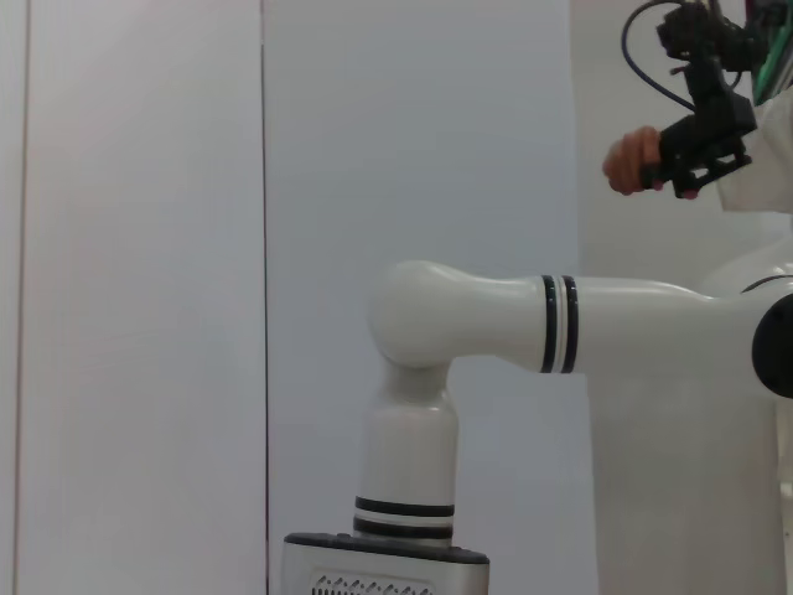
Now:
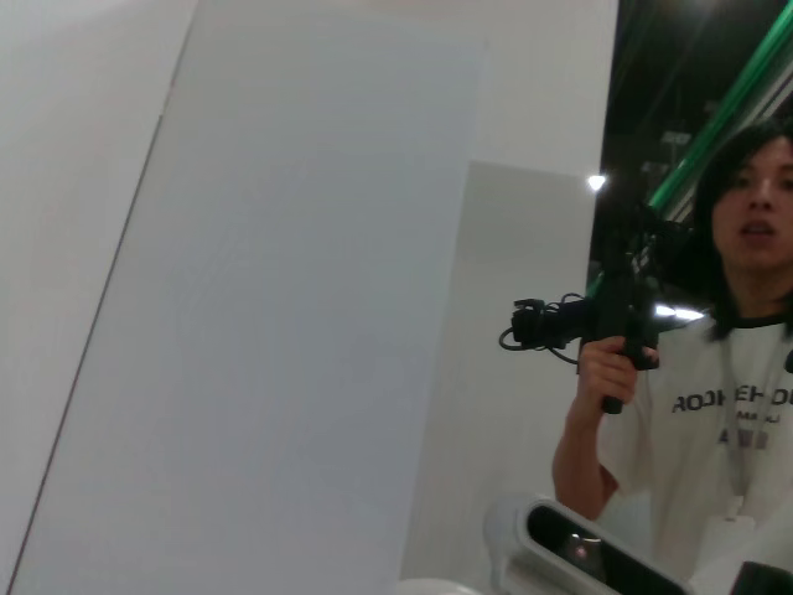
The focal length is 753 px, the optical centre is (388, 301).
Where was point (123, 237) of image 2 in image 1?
[269, 171]
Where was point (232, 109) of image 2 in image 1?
[328, 17]
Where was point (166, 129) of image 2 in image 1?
[276, 58]
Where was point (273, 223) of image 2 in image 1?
[393, 119]
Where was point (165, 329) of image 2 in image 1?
[326, 244]
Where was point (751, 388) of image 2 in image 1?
out of view
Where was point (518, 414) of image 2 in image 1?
[704, 222]
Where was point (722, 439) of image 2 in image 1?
out of view
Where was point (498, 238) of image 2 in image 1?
[646, 41]
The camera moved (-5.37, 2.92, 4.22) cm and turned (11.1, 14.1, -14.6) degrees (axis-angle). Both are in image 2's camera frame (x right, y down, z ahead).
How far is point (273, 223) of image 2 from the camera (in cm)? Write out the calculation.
Match in image 1: (393, 119)
Lens distortion: small
Corrected for the turn = (393, 119) rotated by (-11.1, -14.1, 14.6) degrees = (236, 249)
Disparity in x = 236 − 273 = -37 px
Pixels from centre = 236 − 388 = -152 px
Depth = (focal length × move right − pixels from centre × move ahead) / disparity = (753 × (-5.37) − (-152) × 4.22) / (-37) = (-4043.61 − (-641.44)) / (-37) = -3402.17 / (-37) = 92.0 cm
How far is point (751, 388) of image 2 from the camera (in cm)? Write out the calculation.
Match in image 1: out of view, so can't triangulate
Depth by eye ≈ 119.1 cm
